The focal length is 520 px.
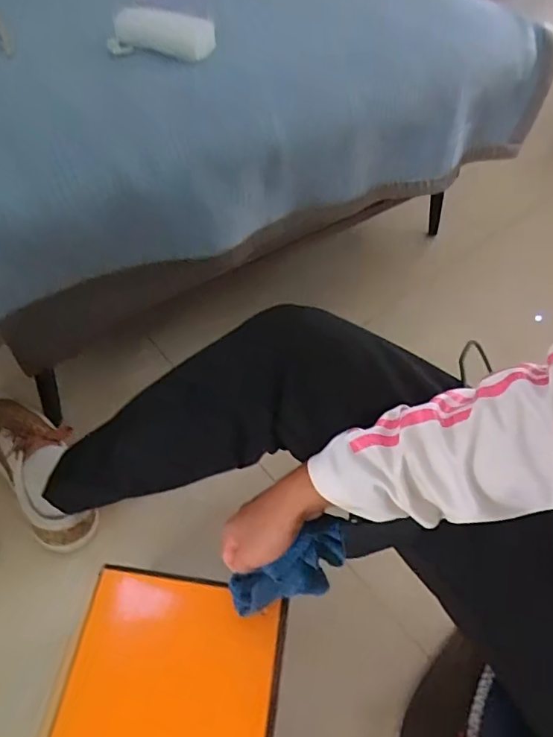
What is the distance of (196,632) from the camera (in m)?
0.497

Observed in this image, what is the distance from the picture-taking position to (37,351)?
28.90 inches

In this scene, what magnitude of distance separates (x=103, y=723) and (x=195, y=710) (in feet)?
0.263

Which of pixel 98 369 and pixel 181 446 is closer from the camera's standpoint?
pixel 181 446

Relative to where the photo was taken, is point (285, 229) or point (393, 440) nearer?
point (393, 440)

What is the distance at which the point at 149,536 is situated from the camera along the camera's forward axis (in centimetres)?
92.9

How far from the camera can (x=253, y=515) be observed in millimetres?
479

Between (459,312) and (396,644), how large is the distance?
3.761 feet

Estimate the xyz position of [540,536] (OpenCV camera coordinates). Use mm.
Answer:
(221, 140, 437)

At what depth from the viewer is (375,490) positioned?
412mm

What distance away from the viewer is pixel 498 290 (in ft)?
5.252

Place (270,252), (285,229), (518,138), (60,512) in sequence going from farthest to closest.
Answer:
(518,138), (270,252), (285,229), (60,512)

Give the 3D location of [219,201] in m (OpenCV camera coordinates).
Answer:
(-0.075, -0.218, 0.686)

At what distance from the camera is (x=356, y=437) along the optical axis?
0.424 meters

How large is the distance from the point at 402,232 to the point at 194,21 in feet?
2.513

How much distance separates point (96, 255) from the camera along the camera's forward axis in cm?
63.3

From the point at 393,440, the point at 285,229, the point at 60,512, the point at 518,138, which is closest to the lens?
the point at 393,440

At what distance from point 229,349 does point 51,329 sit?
10.86 inches

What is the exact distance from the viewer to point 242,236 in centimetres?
76.1

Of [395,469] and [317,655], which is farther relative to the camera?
[317,655]

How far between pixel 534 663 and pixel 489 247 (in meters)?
1.236

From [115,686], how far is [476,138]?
44.14 inches

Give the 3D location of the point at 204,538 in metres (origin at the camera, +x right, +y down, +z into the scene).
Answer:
(-0.131, 0.310, 0.947)
